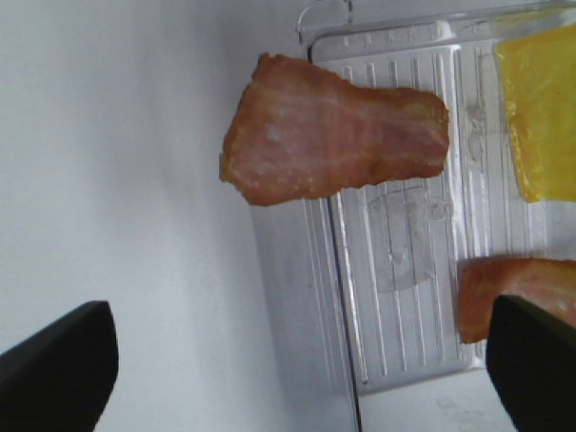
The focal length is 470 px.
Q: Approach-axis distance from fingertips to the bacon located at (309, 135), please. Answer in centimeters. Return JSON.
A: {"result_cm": 6.1}
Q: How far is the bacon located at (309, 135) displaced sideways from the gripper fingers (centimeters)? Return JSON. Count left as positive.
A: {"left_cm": -0.3}
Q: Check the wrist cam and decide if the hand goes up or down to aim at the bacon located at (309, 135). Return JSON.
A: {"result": "up"}
